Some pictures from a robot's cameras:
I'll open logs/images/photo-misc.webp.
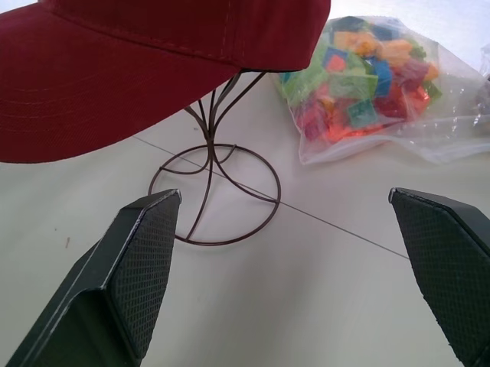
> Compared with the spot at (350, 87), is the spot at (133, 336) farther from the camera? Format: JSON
{"value": false}
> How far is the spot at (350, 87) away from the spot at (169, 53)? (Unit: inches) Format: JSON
{"value_in": 13.3}
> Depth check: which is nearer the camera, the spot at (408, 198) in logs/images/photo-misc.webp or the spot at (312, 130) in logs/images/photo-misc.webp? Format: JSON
{"value": "spot at (408, 198) in logs/images/photo-misc.webp"}
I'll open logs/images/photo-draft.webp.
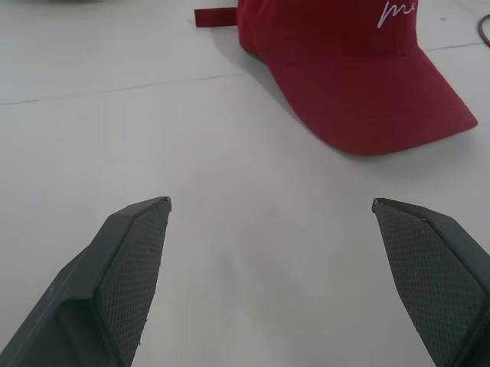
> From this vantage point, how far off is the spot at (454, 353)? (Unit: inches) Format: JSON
{"value_in": 2.5}
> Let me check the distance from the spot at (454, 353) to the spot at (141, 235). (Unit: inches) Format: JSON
{"value_in": 2.9}
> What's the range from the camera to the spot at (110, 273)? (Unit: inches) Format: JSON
{"value_in": 2.4}
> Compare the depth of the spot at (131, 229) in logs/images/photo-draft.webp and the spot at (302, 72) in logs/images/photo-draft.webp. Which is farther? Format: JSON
{"value": "spot at (302, 72) in logs/images/photo-draft.webp"}
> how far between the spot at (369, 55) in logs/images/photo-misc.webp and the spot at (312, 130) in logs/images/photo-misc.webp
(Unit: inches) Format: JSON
{"value_in": 6.3}
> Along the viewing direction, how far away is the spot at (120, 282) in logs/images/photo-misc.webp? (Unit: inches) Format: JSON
{"value_in": 2.4}
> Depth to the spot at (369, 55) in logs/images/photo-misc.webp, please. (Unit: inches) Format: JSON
{"value_in": 17.5}
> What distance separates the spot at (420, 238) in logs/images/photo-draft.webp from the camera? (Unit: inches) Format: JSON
{"value_in": 3.0}
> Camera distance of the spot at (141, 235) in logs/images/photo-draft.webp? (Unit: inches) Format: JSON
{"value_in": 3.0}
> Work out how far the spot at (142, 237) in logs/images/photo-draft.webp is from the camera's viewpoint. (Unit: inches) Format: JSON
{"value_in": 3.0}
